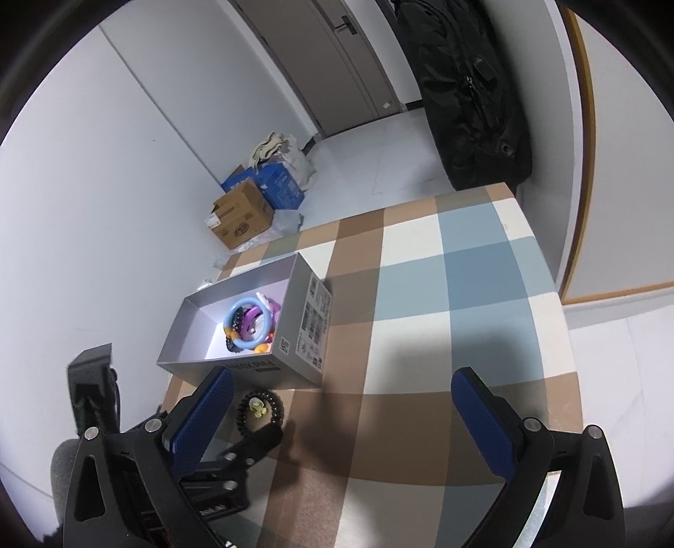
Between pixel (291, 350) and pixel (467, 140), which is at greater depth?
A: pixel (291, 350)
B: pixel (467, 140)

B

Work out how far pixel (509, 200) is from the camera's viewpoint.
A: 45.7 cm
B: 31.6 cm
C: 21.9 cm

C

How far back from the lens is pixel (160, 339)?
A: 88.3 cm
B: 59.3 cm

A

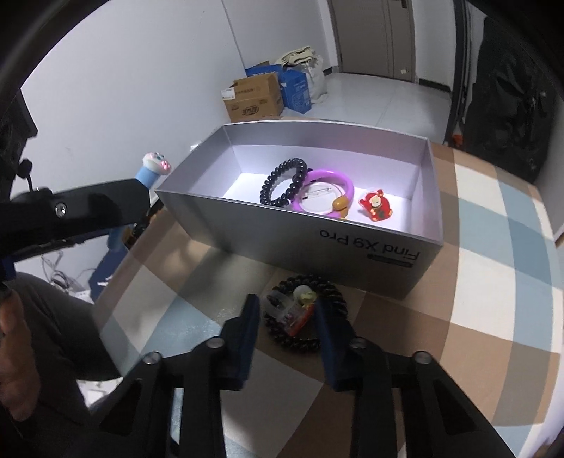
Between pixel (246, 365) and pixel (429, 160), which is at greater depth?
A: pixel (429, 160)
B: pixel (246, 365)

A

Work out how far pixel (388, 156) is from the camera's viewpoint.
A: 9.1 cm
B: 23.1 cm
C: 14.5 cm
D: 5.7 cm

C

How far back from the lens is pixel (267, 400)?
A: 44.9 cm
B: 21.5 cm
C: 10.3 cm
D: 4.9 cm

C

